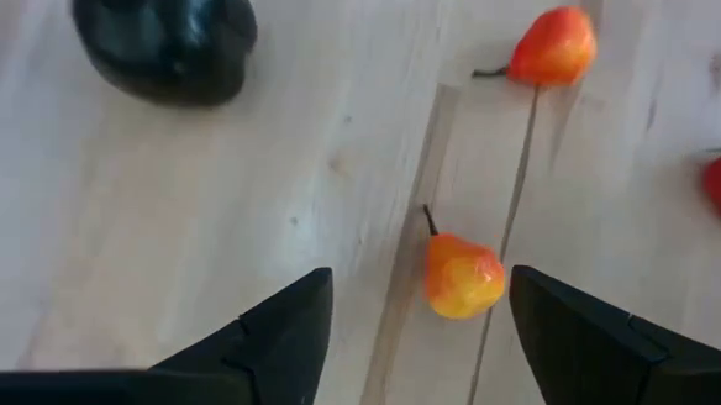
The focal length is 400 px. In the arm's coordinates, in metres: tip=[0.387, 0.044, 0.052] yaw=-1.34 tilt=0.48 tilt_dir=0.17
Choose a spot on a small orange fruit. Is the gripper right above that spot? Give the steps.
Small orange fruit: at (463, 274)
Going straight down, the gripper lands at: (413, 281)
Error right in the image ≈ 0.016 m
Error up in the image ≈ 0.003 m
Image right, in the arm's axes = (cos(yaw), sin(yaw)) = (cos(-1.34), sin(-1.34)) = (0.229, -0.973)
Image up, in the arm's axes = (-sin(yaw), cos(yaw)) = (0.973, 0.229)
Move = error right × image right + error up × image up = 0.016 × (0.229, -0.973) + 0.003 × (0.973, 0.229) = (0.007, -0.015) m
Target = tip + move = (0.387, 0.044) + (0.007, -0.015) = (0.394, 0.029) m
Distance to move = √(0.007² + (-0.015)²) = 0.017 m
Lined up (within 0.02 m)? 0.017 < 0.02, so yes
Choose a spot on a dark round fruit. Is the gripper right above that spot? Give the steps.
Dark round fruit: at (167, 45)
Going straight down, the gripper lands at: (413, 281)
Error right in the image ≈ -0.084 m
Error up in the image ≈ 0.078 m
Image right, in the arm's axes = (cos(yaw), sin(yaw)) = (cos(-1.34), sin(-1.34)) = (0.229, -0.973)
Image up, in the arm's axes = (-sin(yaw), cos(yaw)) = (0.973, 0.229)
Move = error right × image right + error up × image up = -0.084 × (0.229, -0.973) + 0.078 × (0.973, 0.229) = (0.057, 0.100) m
Target = tip + move = (0.387, 0.044) + (0.057, 0.100) = (0.444, 0.144) m
Distance to move = √(0.057² + 0.100²) = 0.115 m
Lined up (within 0.02 m)? 0.115 ≥ 0.02, so no
